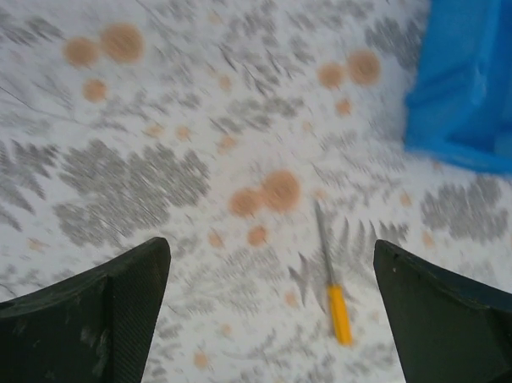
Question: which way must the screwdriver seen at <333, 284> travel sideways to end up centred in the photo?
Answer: left

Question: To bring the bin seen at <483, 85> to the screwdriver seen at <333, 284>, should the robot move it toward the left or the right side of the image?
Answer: left

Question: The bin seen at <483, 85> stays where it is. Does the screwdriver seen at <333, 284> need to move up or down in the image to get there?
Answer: up

